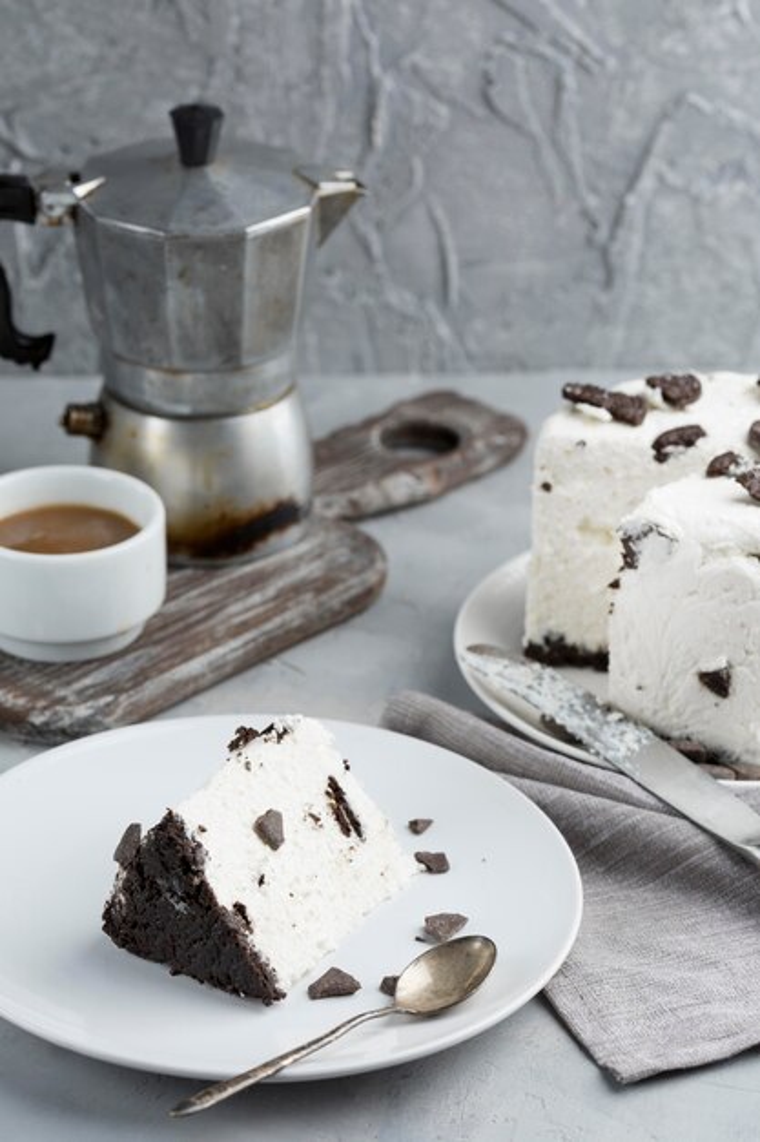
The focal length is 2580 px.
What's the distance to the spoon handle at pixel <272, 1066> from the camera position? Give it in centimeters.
79.9 centimeters
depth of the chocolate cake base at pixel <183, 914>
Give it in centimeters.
85.4 centimeters
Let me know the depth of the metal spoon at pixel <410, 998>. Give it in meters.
0.843 meters
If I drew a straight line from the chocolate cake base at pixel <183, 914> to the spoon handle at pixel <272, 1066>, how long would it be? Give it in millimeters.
75 millimeters
